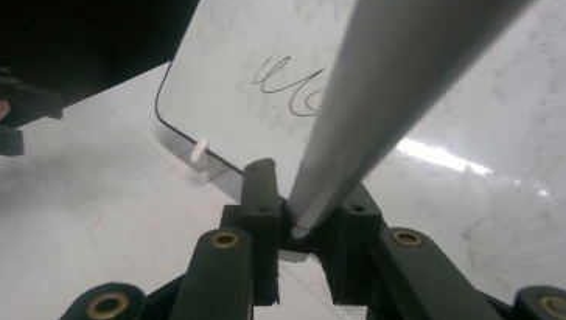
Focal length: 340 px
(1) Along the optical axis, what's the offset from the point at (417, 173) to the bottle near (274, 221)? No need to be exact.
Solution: not found
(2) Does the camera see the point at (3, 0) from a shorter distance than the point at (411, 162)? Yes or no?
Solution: no
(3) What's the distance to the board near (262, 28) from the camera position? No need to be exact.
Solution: 0.28 meters
